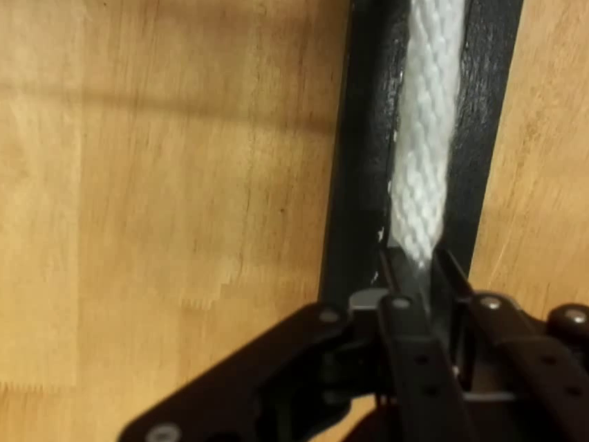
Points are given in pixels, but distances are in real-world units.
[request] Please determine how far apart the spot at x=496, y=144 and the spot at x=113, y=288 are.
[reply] roughly 22.6 centimetres
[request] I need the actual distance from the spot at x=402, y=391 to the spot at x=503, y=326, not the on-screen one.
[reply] roughly 4.1 centimetres
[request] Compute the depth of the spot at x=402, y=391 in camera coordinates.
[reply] roughly 8.6 centimetres
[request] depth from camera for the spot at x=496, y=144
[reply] roughly 27.1 centimetres
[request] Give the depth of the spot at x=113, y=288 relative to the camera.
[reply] roughly 29.0 centimetres
